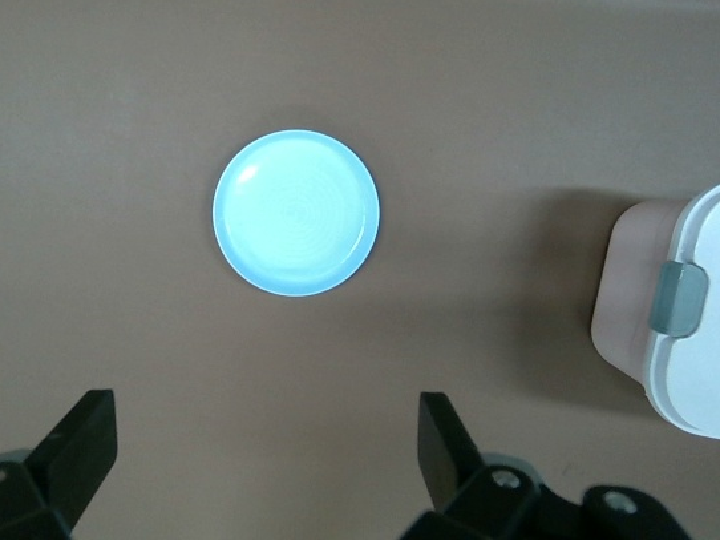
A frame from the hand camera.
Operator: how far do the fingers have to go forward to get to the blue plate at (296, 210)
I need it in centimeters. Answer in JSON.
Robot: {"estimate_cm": 43.1}
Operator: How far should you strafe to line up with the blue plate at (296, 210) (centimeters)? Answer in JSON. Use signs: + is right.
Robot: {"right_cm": 0.7}
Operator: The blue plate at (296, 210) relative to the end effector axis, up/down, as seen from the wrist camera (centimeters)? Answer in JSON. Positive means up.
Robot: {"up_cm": 4.3}
